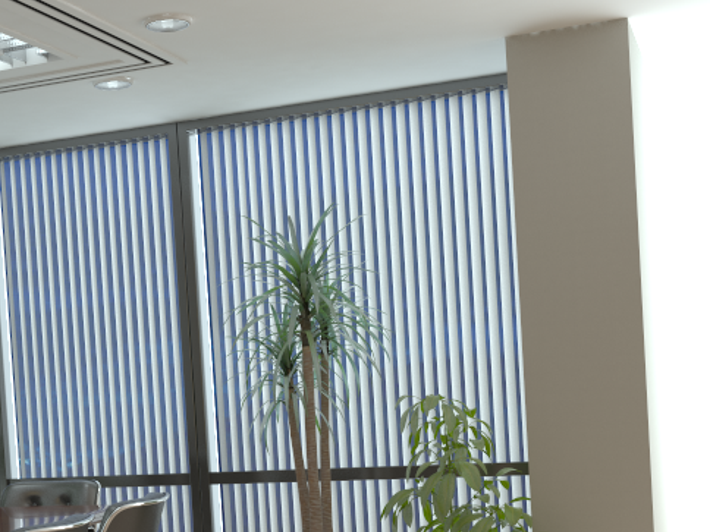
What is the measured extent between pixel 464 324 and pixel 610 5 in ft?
7.11

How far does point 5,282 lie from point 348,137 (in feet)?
8.64

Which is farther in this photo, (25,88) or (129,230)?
(129,230)

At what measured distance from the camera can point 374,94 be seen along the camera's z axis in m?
8.02

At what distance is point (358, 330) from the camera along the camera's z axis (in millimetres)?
8092

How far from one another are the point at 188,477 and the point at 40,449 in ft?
3.87

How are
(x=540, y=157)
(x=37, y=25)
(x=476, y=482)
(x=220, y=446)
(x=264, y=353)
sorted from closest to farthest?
(x=37, y=25)
(x=476, y=482)
(x=540, y=157)
(x=264, y=353)
(x=220, y=446)

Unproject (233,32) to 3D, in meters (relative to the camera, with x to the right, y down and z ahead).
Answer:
(-0.59, -1.11, 6.38)

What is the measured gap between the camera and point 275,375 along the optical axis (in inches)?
278

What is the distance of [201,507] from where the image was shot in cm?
821

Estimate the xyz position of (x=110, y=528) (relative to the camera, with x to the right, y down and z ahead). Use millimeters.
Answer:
(-1083, 1163, 5607)

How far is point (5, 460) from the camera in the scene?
28.3 feet

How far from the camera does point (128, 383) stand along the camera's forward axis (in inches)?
337

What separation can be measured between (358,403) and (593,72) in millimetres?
2499

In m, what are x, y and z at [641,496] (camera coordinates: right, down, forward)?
(1.44, 1.16, 6.62)

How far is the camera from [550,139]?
6.86 metres

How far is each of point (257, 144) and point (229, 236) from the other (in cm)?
61

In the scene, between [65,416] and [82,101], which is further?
[65,416]

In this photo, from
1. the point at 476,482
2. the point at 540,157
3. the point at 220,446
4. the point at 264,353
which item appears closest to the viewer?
the point at 476,482

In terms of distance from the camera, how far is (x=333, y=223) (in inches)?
323

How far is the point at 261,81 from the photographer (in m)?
7.46

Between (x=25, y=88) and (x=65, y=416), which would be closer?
(x=25, y=88)

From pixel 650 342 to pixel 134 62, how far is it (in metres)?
3.08
